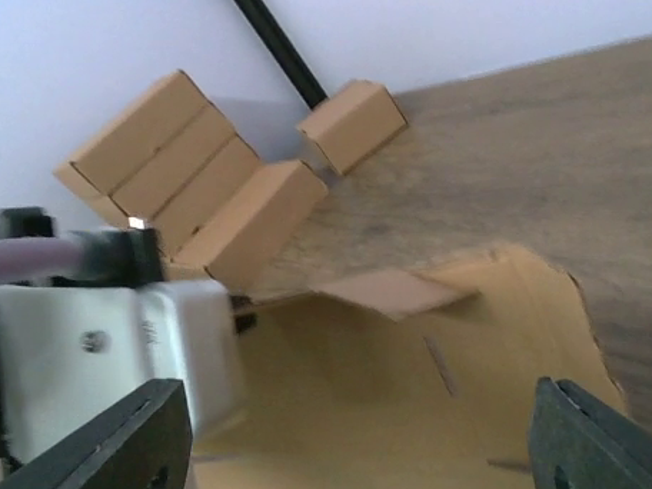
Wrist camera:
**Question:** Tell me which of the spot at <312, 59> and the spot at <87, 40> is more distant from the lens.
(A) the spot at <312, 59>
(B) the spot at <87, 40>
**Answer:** (A) the spot at <312, 59>

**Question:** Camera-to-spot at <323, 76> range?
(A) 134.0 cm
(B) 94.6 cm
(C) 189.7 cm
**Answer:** (B) 94.6 cm

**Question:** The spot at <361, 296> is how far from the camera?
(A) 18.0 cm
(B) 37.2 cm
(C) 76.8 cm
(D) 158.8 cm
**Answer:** (A) 18.0 cm

